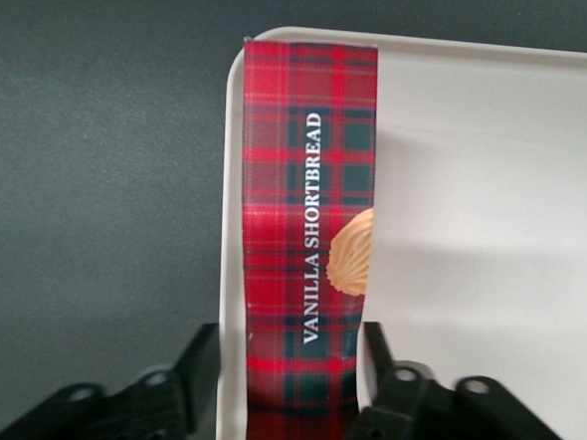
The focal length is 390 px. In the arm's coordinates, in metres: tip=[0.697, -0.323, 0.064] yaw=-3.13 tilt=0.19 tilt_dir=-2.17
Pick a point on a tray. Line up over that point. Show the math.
Tray: at (499, 281)
Going straight down, the gripper lands at: (287, 334)
Gap right in the image ≈ 0.131 m
Gap up in the image ≈ 0.007 m
Image right, in the arm's axes = (cos(yaw), sin(yaw)) = (cos(-3.13), sin(-3.13)) = (-1.000, -0.012)
Image up, in the arm's axes = (-sin(yaw), cos(yaw)) = (0.012, -1.000)
Move = gap right · image right + gap up · image up = 0.131 · (-1.000, -0.012) + 0.007 · (0.012, -1.000) = (-0.131, -0.009) m
Target = tip + move = (0.697, -0.323) + (-0.131, -0.009) = (0.566, -0.332) m
Distance to move = √((-0.131)² + (-0.009)²) = 0.131 m
Already lined up (within 0.02 m)? 0.131 ≥ 0.02, so no
